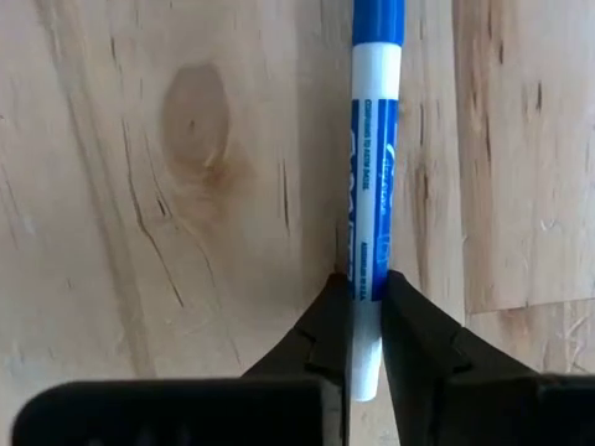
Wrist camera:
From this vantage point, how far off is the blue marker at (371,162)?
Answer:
76 millimeters
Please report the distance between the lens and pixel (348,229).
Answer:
82 millimeters
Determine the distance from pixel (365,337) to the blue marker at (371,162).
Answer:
36 millimeters
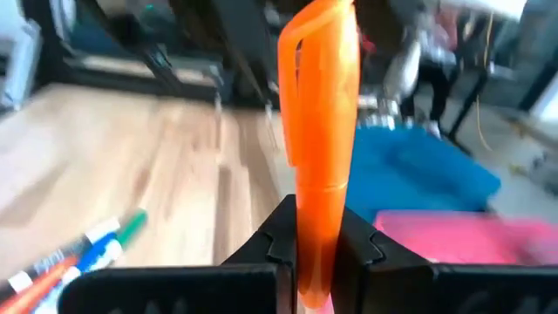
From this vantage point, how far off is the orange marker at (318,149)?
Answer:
64 millimeters
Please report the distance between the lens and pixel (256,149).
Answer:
486 millimeters
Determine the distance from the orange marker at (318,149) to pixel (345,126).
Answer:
8 millimeters
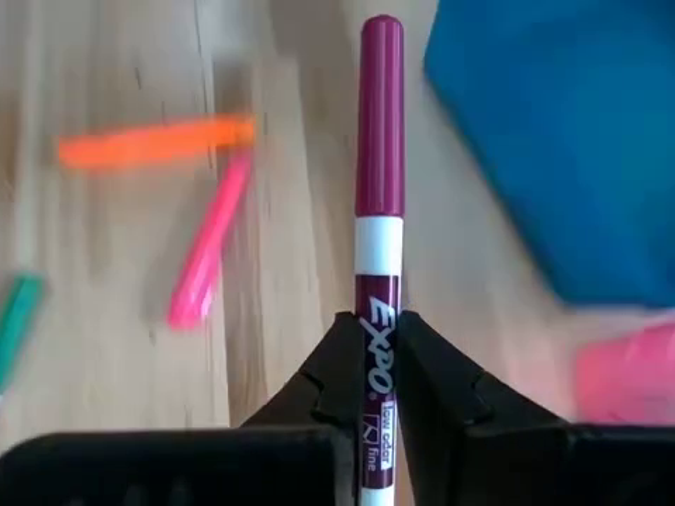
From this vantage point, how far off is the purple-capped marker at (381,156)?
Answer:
100 millimeters
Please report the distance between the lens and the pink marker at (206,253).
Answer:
202 millimeters
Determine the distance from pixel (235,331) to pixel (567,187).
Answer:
162 millimeters
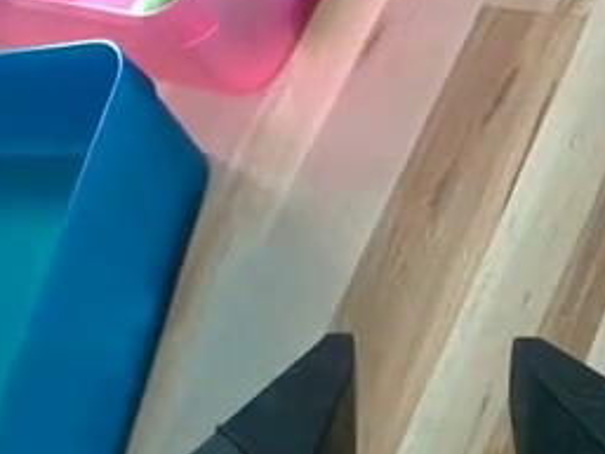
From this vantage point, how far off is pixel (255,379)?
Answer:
275 millimeters
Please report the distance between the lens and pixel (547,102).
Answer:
265 millimeters
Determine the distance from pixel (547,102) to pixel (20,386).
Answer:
199 millimeters
